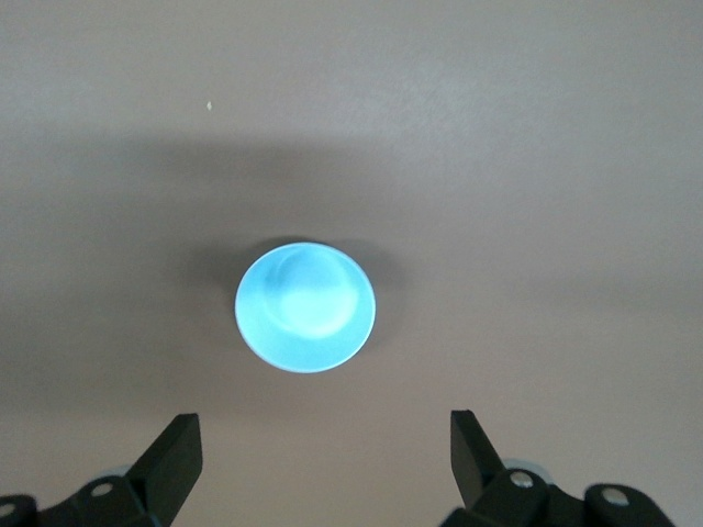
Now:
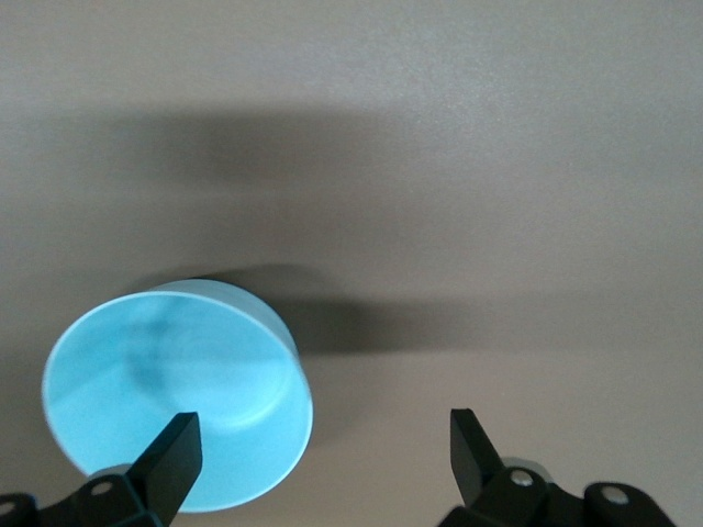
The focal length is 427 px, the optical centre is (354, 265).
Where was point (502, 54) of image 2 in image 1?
[486, 138]
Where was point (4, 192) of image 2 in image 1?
[215, 188]
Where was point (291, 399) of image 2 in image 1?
[358, 316]
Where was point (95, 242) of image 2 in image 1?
[258, 218]
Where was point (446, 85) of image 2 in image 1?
[456, 151]
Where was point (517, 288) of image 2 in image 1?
[488, 262]
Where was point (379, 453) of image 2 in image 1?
[401, 360]
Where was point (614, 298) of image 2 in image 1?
[542, 272]
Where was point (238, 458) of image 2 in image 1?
[324, 349]
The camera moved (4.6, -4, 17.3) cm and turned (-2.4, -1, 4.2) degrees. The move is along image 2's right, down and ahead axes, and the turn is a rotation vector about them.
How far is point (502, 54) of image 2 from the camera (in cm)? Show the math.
In image 1: (486, 138)
Lens distortion: small
With the camera's turn undone = (486, 138) rotated by (2.4, 1, -4.2) degrees = (486, 108)
Shift in y = 108 − 54 = 54 px
Pixels from centre = 108 − 265 = -157 px
Depth = (focal length × move down − pixels from centre × move ahead) ÷ shift = (427 × (-4) − (-157) × 17.3) ÷ 54 = (-1708 − (-2716.1)) ÷ 54 = 1008.1 ÷ 54 = 18.7 cm
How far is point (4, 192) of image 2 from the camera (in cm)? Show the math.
In image 1: (215, 188)
Lens distortion: small
With the camera's turn undone = (215, 188) rotated by (2.4, 1, -4.2) degrees = (216, 180)
Shift in x = 216 − 4 = 212 px
Pixels from centre = 216 − 354 = -138 px
Depth = (focal length × move right − pixels from centre × move ahead) ÷ shift = (427 × 4.6 − (-138) × 17.3) ÷ 212 = (1964.2 − (-2387.4)) ÷ 212 = 4351.6 ÷ 212 = 20.5 cm
